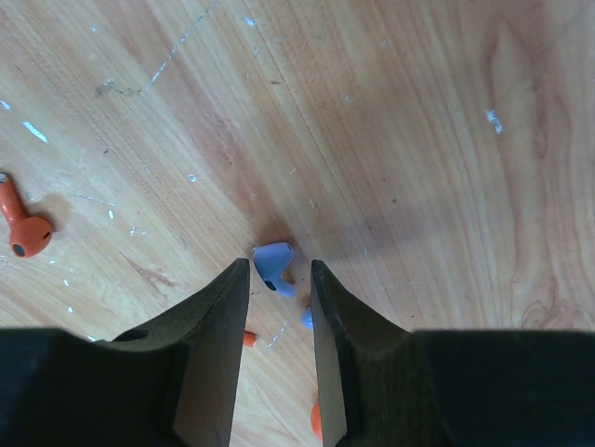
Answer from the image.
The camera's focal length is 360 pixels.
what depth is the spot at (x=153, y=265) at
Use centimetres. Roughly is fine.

16 centimetres

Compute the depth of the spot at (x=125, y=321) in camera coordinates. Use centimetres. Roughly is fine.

19 centimetres

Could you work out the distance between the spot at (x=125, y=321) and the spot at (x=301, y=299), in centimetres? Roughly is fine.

9 centimetres

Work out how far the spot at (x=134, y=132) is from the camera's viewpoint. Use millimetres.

121 millimetres

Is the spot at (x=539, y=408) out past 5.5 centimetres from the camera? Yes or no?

no

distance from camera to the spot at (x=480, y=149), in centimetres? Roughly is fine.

12 centimetres

